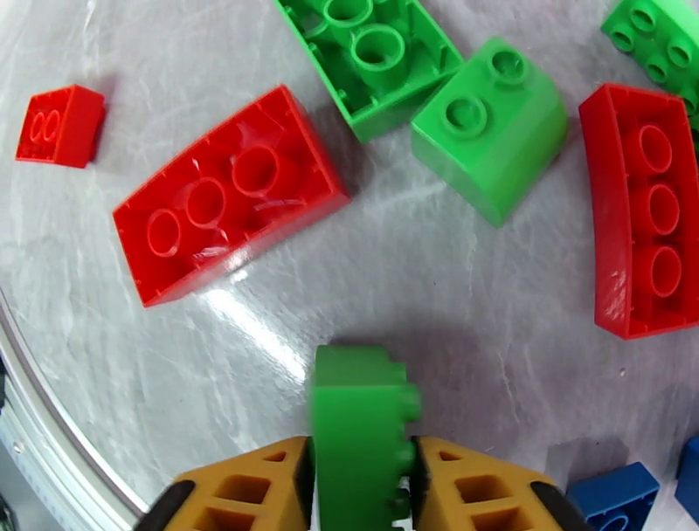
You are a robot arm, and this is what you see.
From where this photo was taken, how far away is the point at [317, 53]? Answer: 80 millimetres from the camera.
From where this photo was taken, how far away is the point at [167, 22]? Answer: 108 millimetres from the camera.
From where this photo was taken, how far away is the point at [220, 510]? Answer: 53 millimetres from the camera.
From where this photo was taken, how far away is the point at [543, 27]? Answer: 87 millimetres from the camera.
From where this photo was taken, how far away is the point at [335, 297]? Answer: 104 millimetres from the camera.
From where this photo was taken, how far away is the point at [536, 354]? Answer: 96 millimetres from the camera.
